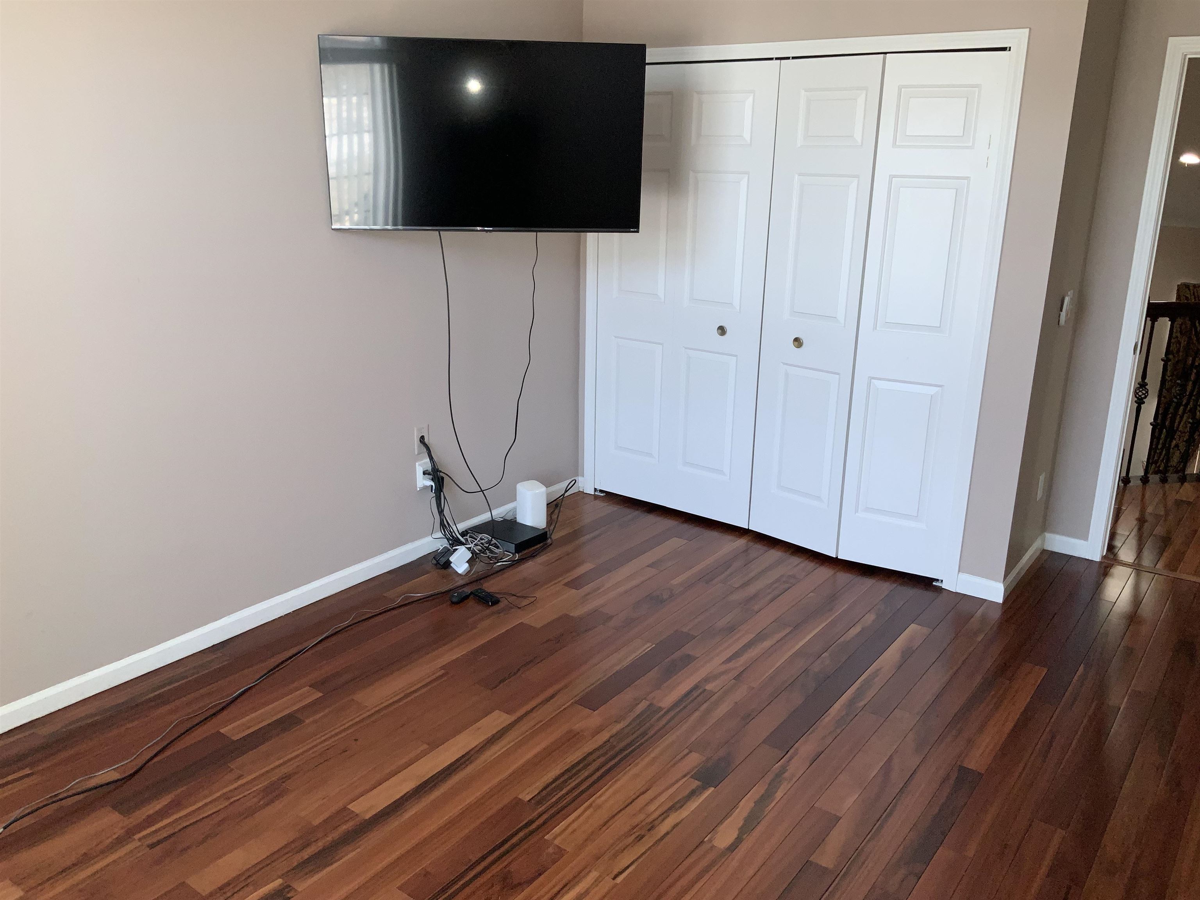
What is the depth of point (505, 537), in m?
4.51
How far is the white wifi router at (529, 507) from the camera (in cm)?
469.7
